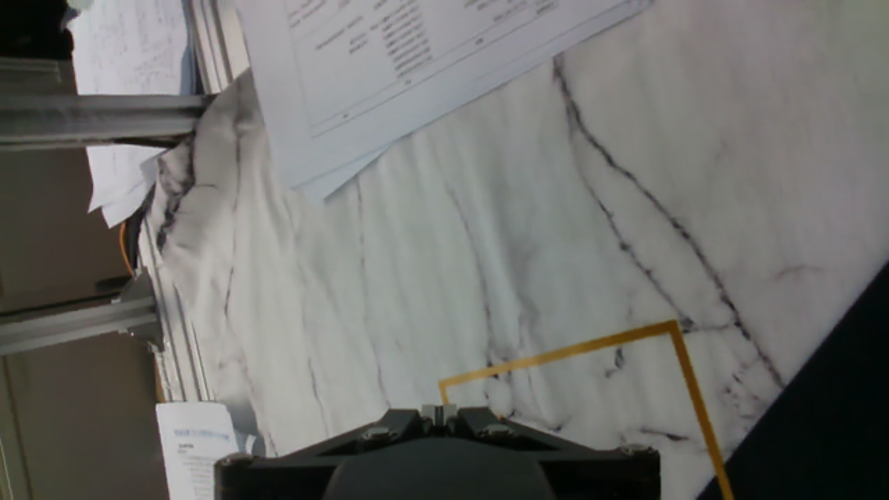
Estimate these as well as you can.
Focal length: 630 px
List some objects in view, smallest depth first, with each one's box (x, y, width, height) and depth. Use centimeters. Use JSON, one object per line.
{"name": "white printed paper", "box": [238, 0, 411, 186], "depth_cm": 42.9}
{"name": "metal frame bar", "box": [0, 96, 214, 54], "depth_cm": 44.3}
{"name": "metal frame bar", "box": [0, 297, 157, 59], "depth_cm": 61.6}
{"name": "white printed paper", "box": [156, 403, 82, 97], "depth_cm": 67.6}
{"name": "metal frame bar", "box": [139, 218, 76, 183], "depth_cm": 68.2}

